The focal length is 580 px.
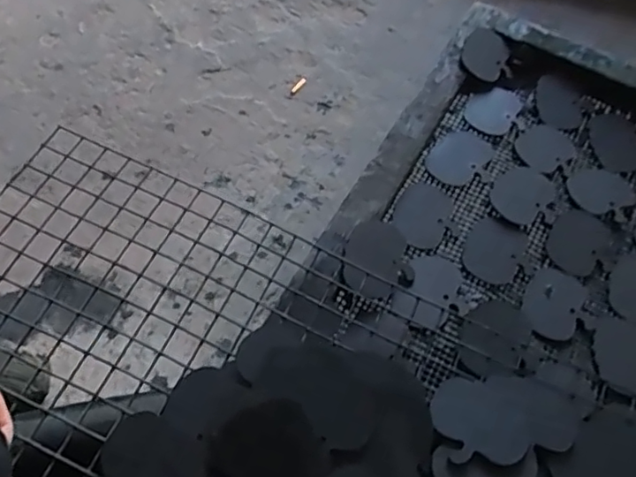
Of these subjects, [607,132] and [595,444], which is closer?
[595,444]

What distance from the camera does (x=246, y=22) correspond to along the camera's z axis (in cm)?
104.0

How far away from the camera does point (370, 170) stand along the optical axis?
59.5cm

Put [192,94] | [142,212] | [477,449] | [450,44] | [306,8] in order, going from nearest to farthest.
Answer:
[477,449]
[450,44]
[142,212]
[192,94]
[306,8]

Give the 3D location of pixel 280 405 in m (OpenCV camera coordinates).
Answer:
(-0.029, 0.128, 0.449)

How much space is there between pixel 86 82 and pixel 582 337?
0.836 metres

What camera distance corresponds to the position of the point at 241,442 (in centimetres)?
44.0

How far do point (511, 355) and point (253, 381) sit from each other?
0.227 m

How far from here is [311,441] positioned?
1.448ft

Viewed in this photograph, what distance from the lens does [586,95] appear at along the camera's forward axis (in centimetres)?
67.1

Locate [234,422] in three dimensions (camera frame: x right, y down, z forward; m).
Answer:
(-0.064, 0.141, 0.446)

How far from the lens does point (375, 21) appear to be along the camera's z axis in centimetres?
104.5

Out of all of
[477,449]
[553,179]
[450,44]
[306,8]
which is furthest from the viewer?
[306,8]

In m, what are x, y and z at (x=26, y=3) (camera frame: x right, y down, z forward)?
(-0.529, -0.426, 1.060)

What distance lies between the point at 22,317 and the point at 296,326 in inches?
18.60

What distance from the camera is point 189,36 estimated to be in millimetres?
1037

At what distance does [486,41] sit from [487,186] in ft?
0.635

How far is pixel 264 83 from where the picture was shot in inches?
39.04

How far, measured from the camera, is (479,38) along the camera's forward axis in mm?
687

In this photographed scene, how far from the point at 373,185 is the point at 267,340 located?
19.9 centimetres

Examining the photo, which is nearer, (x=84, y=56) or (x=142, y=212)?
(x=142, y=212)

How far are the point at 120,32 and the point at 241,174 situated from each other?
15.18 inches
